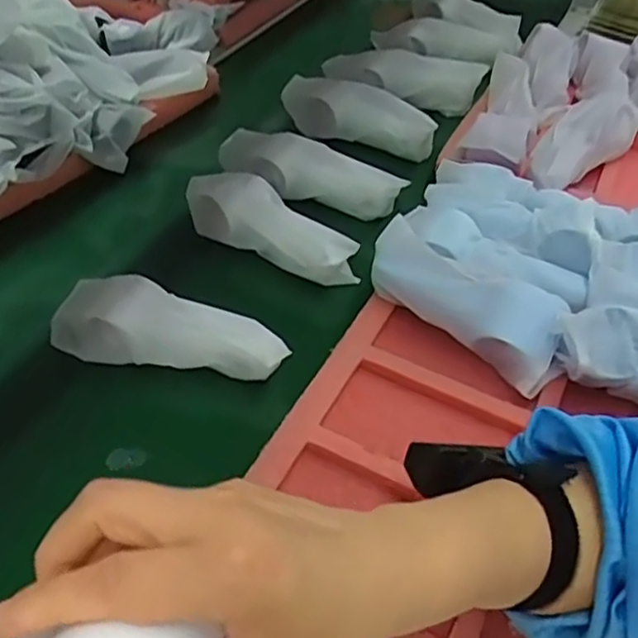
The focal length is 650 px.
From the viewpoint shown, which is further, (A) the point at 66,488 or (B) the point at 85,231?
(B) the point at 85,231

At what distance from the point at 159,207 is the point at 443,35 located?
0.45 meters

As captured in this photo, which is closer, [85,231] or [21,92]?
[21,92]

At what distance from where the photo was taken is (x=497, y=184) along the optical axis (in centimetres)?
61.4

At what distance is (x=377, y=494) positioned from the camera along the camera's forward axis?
1.479ft

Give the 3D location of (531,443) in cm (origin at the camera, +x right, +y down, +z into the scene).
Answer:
(13.0, 7.6, 39.6)

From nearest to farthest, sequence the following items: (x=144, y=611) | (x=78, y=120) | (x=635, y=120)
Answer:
(x=144, y=611)
(x=78, y=120)
(x=635, y=120)

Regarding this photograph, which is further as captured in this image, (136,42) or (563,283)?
(136,42)

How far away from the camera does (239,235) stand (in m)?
0.63

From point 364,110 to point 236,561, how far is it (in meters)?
0.63

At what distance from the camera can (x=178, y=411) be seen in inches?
21.57

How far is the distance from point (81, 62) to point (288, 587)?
2.186 ft

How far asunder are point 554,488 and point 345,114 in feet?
1.77

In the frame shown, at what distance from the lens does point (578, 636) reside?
34.6 cm

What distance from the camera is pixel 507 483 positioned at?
34.8cm

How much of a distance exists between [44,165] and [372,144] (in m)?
0.37

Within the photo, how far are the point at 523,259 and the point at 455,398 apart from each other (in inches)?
5.60

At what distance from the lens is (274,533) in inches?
9.22

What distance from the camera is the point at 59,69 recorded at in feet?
2.30

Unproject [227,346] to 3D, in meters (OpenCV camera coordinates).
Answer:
(-0.071, 0.022, 0.504)

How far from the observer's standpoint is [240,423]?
0.56 m

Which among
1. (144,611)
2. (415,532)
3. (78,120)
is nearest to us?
(144,611)

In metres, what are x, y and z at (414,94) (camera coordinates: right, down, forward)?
(0.122, -0.286, 0.827)
